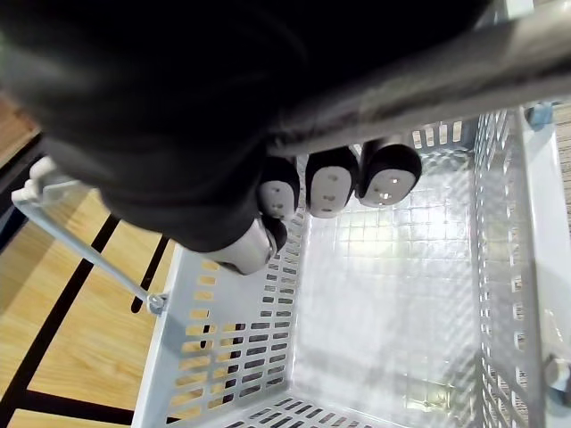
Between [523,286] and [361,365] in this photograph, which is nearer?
[523,286]

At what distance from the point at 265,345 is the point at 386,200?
268mm

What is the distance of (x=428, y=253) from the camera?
30.7 centimetres

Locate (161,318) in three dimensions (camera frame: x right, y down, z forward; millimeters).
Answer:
(-93, 76, 214)

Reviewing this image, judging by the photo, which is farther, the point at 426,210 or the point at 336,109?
the point at 426,210

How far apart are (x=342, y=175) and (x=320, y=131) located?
0.088ft

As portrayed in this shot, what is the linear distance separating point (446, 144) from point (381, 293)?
0.196m

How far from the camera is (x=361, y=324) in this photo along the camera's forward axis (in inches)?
12.71

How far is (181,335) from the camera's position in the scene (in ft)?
0.728

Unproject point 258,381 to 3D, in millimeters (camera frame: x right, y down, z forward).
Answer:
(-23, 175, 298)

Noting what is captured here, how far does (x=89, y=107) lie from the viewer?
0.044 metres

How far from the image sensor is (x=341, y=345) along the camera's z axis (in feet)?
1.072

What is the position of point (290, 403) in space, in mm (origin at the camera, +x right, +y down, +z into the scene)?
(13, 208, 309)

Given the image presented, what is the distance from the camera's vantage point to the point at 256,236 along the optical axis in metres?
0.094

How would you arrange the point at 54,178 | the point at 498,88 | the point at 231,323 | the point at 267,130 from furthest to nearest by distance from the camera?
1. the point at 231,323
2. the point at 54,178
3. the point at 267,130
4. the point at 498,88

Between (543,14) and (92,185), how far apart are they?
86 mm

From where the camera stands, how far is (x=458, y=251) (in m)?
0.293

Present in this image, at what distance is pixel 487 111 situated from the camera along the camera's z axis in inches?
1.89

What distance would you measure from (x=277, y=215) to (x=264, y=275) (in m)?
0.226

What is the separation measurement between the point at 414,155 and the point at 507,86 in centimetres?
4.2

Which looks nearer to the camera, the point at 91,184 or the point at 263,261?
the point at 91,184

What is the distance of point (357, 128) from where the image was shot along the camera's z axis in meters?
0.059

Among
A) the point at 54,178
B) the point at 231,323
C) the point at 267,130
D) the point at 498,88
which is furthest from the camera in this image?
the point at 231,323
